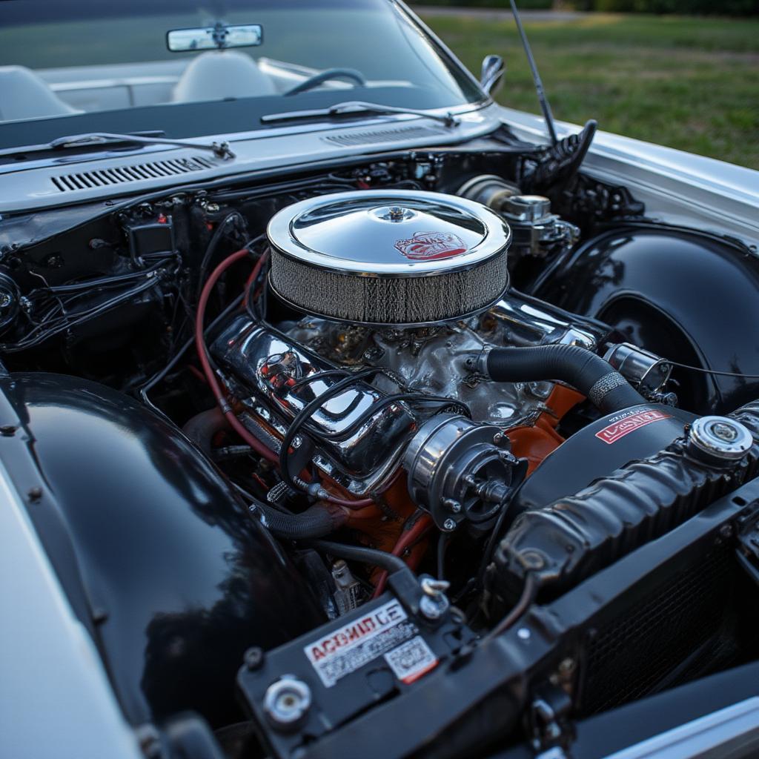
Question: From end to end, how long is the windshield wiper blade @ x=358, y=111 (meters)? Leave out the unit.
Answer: 0.38

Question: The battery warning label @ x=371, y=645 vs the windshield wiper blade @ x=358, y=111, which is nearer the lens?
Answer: battery warning label

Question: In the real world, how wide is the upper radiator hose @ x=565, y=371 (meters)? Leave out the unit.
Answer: 0.05

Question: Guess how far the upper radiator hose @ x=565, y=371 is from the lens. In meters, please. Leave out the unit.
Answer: 1.60

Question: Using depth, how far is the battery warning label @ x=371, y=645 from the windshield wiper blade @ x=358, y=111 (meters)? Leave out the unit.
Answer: 1.24

